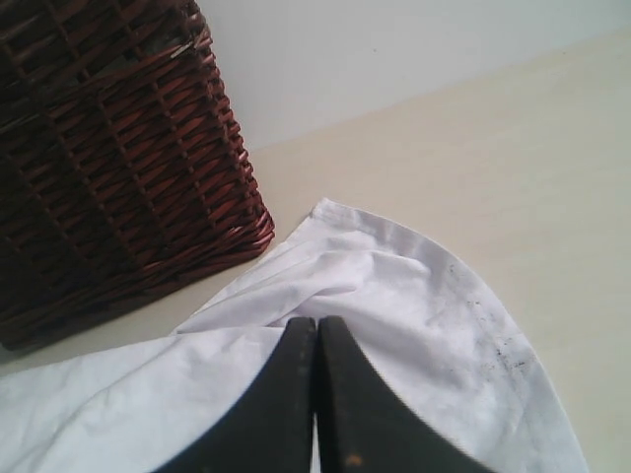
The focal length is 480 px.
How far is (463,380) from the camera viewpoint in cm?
28.7

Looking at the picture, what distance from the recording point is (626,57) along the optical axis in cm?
56.0

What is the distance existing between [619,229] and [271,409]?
36.0 cm

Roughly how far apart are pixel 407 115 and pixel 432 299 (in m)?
0.32

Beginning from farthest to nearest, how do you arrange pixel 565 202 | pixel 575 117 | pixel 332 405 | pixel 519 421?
pixel 575 117, pixel 565 202, pixel 519 421, pixel 332 405

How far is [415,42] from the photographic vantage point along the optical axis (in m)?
0.61

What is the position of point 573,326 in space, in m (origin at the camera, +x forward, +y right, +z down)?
(0.301, 0.159, 0.067)

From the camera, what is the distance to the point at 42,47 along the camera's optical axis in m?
0.33

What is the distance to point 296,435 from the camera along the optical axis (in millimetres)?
70

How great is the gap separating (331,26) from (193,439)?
0.47 meters

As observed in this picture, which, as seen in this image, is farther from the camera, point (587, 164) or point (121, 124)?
point (587, 164)

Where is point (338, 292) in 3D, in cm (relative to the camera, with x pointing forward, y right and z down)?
(36.4, 1.8, 5.6)

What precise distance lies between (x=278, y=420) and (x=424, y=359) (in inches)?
9.85

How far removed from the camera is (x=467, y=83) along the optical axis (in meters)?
0.63

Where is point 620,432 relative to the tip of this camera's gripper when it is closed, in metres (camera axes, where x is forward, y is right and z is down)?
(0.125, 0.154, 0.076)

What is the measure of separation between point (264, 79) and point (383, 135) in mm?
167

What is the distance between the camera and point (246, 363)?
337mm

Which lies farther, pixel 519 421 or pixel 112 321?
pixel 112 321

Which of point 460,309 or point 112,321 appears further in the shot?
point 112,321

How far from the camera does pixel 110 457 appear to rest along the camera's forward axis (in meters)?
0.31

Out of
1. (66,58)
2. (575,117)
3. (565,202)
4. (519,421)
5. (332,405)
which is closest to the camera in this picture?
(332,405)

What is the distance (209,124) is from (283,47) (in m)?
0.25

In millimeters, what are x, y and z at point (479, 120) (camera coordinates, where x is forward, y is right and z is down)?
(544, 184, -107)

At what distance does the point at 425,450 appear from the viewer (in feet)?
0.21

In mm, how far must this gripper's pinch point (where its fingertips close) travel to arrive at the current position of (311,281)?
258

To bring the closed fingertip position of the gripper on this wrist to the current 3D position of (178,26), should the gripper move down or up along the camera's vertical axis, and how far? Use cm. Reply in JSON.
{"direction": "up", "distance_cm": 16.7}

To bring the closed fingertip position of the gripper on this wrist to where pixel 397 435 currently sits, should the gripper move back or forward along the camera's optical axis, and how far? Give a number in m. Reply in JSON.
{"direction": "back", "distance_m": 0.050}
